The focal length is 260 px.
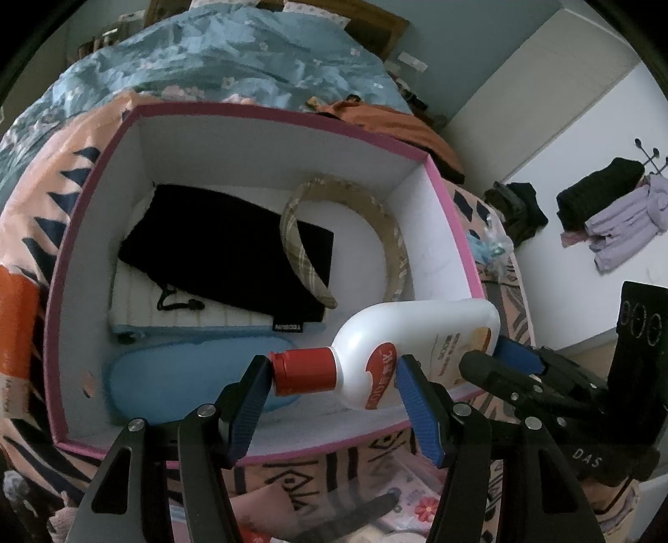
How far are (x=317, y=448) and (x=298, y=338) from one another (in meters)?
0.120

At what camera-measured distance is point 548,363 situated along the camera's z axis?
0.137 metres

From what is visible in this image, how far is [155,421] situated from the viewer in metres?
0.125

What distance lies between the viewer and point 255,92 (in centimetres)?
48.9

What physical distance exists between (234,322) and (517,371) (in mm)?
194

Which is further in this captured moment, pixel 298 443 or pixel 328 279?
pixel 328 279

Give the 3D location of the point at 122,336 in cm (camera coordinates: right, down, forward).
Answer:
(-16.3, 3.2, 14.5)

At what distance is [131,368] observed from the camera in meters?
0.129

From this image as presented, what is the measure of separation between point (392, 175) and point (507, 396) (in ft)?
0.800

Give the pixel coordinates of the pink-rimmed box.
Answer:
(267,115)

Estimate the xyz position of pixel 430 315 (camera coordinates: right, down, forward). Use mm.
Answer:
(49, 11, 127)

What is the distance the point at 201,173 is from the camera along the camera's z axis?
213 millimetres

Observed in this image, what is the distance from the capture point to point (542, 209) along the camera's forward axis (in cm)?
112.7

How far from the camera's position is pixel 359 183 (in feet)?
0.895

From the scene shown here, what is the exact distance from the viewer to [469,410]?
7.2cm

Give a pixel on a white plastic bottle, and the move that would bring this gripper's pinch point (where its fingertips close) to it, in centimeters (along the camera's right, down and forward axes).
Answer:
[422, 334], offset (4.3, -1.5, -0.7)

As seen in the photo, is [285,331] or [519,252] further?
[519,252]

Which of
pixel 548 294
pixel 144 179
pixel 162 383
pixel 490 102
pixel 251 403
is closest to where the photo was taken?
pixel 251 403

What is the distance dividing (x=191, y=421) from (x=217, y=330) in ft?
0.396
